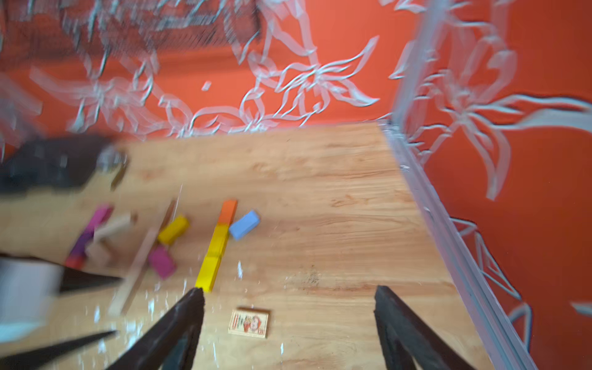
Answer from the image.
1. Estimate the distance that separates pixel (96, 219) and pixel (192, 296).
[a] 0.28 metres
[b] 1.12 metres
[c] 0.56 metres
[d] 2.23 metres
[c] 0.56 metres
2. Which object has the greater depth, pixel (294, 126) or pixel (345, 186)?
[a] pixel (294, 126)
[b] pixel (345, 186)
[a] pixel (294, 126)
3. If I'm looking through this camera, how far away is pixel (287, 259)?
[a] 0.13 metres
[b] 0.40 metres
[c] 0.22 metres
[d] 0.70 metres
[b] 0.40 metres
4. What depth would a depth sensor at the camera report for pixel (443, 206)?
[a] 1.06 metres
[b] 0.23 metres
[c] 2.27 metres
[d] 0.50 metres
[d] 0.50 metres
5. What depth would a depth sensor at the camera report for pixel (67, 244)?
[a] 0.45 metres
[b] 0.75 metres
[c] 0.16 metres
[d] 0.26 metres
[a] 0.45 metres
